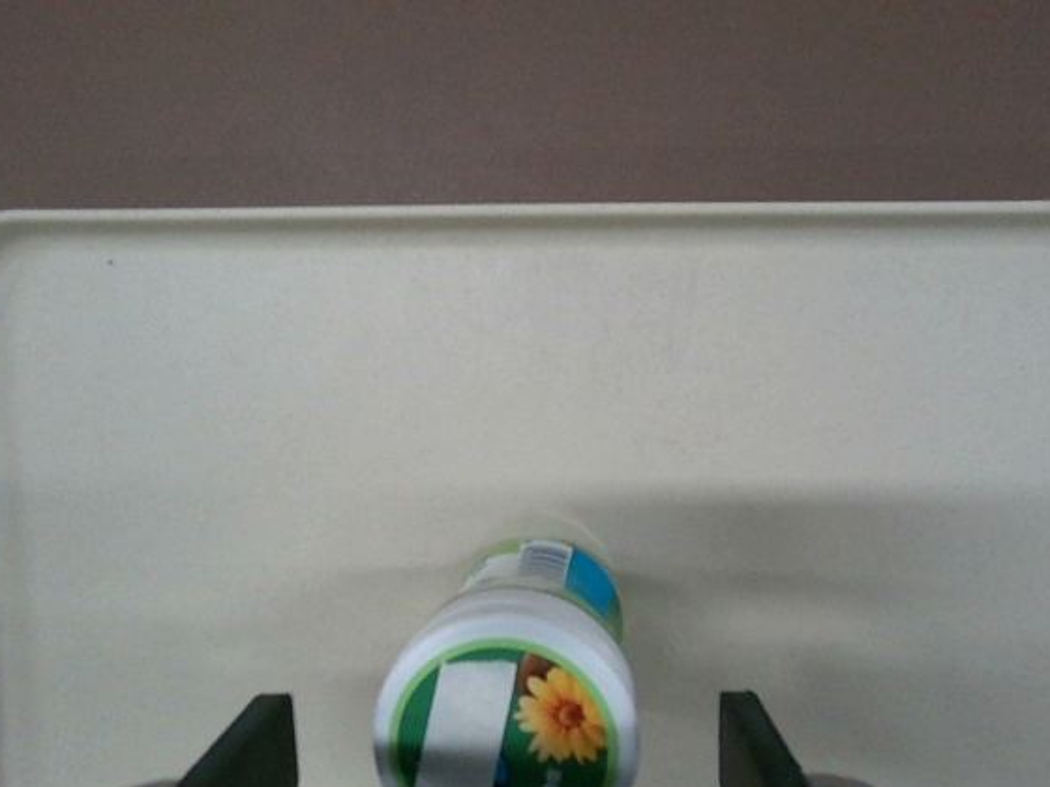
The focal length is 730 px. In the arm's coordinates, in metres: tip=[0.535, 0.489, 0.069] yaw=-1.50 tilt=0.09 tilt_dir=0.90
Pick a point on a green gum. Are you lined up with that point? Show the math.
Green gum: at (503, 748)
Where the gripper would land: (510, 698)
Error right in the picture: about 0.000 m
Error up in the picture: about -0.006 m
Picture right, in the arm's axes = (cos(yaw), sin(yaw)) = (cos(-1.50), sin(-1.50)) = (0.071, -0.997)
Picture up, in the arm's axes = (-sin(yaw), cos(yaw)) = (0.997, 0.071)
Move = error right * picture right + error up * picture up = 0.000 * (0.071, -0.997) + (-0.006) * (0.997, 0.071) = (-0.006, 0.000) m
Target = tip + move = (0.535, 0.489) + (-0.006, 0.000) = (0.529, 0.489) m
Length of the move = sqrt((-0.006)^2 + 0.000^2) = 0.006 m
Lined up (within 0.02 m)? 0.006 < 0.02, so yes
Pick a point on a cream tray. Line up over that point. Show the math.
Cream tray: at (792, 373)
Where the gripper would land: (510, 698)
Error right in the picture: about 0.076 m
Error up in the picture: about 0.070 m
Picture right, in the arm's axes = (cos(yaw), sin(yaw)) = (cos(-1.50), sin(-1.50)) = (0.071, -0.997)
Picture up, in the arm's axes = (-sin(yaw), cos(yaw)) = (0.997, 0.071)
Move = error right * picture right + error up * picture up = 0.076 * (0.071, -0.997) + 0.070 * (0.997, 0.071) = (0.075, -0.071) m
Target = tip + move = (0.535, 0.489) + (0.075, -0.071) = (0.610, 0.418) m
Length of the move = sqrt(0.075^2 + (-0.071)^2) = 0.103 m
Lined up to begin with (within 0.02 m)? 0.103 >= 0.02, so no
